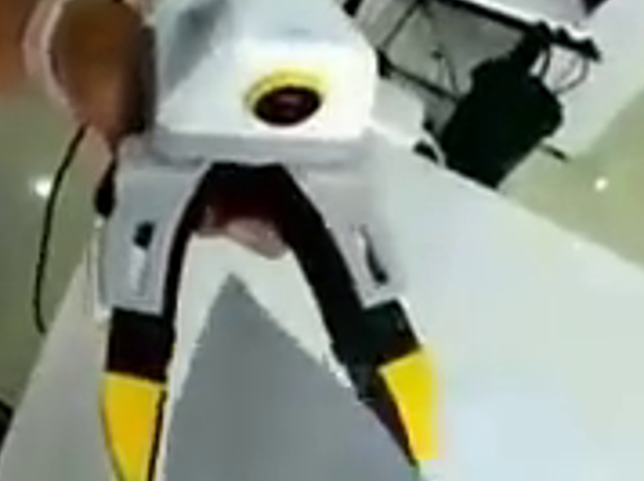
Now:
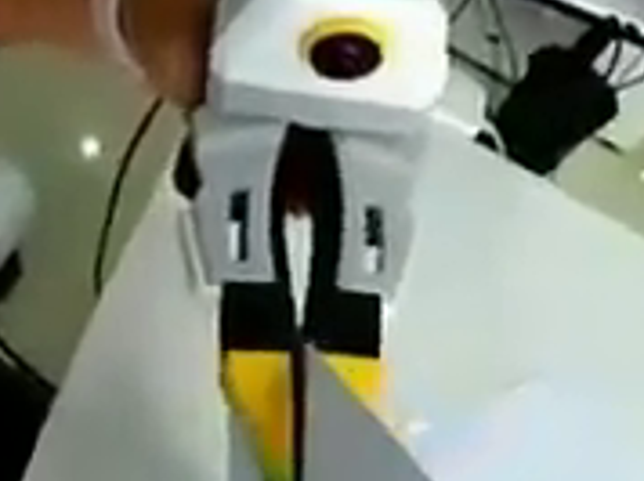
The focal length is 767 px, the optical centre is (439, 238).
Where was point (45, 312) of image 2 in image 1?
[1, 340]
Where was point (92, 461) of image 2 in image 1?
[51, 480]
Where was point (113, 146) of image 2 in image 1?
[52, 177]
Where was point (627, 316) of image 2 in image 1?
[575, 316]
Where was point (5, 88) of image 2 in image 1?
out of view
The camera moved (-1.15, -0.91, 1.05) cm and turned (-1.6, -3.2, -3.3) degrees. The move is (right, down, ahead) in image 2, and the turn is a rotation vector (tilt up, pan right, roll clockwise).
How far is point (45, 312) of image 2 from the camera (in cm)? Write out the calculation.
In image 1: (1, 340)
Lens distortion: too large to triangulate
Estimated depth: about 116.9 cm
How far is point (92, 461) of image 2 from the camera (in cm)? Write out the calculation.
In image 1: (51, 480)
Lens distortion: too large to triangulate
Estimated depth: about 36.2 cm
